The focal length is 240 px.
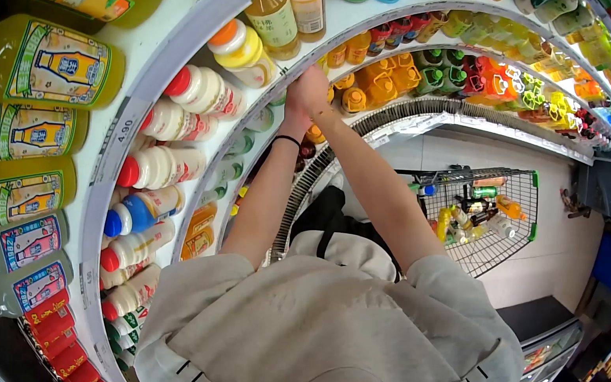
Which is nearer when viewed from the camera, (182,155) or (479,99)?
(182,155)

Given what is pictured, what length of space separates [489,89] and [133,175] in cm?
121.1

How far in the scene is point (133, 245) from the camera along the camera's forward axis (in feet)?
1.10

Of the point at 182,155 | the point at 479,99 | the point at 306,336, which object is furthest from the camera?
the point at 479,99

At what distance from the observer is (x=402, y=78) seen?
2.602 feet

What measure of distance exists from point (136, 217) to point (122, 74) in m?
0.24

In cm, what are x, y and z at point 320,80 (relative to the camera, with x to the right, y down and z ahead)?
(3.2, -22.5, 45.9)

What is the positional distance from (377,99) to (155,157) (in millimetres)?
785

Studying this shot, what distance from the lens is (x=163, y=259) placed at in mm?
484

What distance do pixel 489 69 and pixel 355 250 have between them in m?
0.99

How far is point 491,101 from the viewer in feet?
2.87

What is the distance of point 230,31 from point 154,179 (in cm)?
22.4

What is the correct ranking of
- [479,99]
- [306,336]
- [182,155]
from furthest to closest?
[479,99] > [182,155] > [306,336]

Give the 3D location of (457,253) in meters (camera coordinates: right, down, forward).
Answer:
(0.782, 0.321, 1.033)

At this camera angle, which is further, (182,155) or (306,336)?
(182,155)

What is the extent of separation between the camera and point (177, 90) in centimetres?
23.9

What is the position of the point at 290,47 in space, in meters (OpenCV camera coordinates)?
(-0.023, -0.241, 0.357)

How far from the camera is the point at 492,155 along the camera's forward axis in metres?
1.40

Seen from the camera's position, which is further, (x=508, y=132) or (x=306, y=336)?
(x=508, y=132)

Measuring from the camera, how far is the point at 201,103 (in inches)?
11.14

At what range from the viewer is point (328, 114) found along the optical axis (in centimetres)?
44.4

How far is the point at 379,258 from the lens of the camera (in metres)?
0.55

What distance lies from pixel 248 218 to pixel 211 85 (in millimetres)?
240
